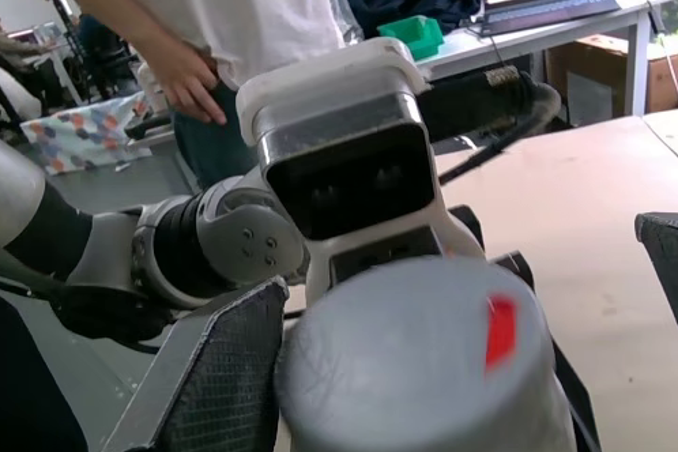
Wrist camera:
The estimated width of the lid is five centimetres.
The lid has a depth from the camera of nine centimetres.
